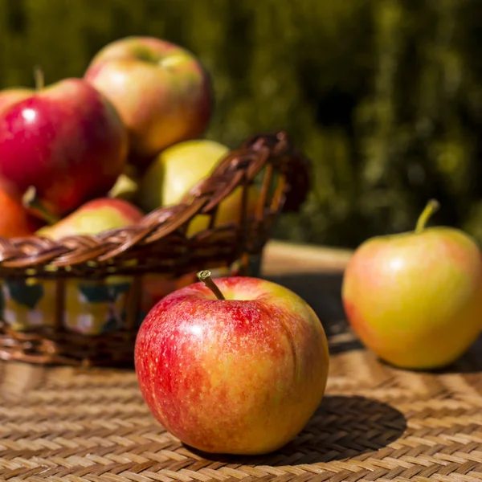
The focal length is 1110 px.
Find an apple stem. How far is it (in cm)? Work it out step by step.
Location: (38, 206)
Endpoints: (25, 191), (54, 223)
Size in the image = sqrt((54 - 25)**2 + (223 - 191)**2) = 43 px
Actual size ~ 2.4 cm
Depth = focal length * actual size / size in the image = 1110 * 2.4 / 43 = 62.0 cm
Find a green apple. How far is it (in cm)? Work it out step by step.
Location: (185, 177)
Endpoints: (146, 171), (255, 197)
Size in the image = sqrt((255 - 146)**2 + (197 - 171)**2) = 112 px
Actual size ~ 6.6 cm
Depth = focal length * actual size / size in the image = 1110 * 6.6 / 112 = 65.4 cm
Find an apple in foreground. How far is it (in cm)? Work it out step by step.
Location: (231, 365)
Endpoints: (135, 352), (326, 376)
Size in the image = sqrt((326 - 135)**2 + (376 - 352)**2) = 193 px
Actual size ~ 8.3 cm
Depth = focal length * actual size / size in the image = 1110 * 8.3 / 193 = 47.7 cm
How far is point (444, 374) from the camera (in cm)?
60.6
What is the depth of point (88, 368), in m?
0.61
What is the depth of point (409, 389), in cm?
58.1
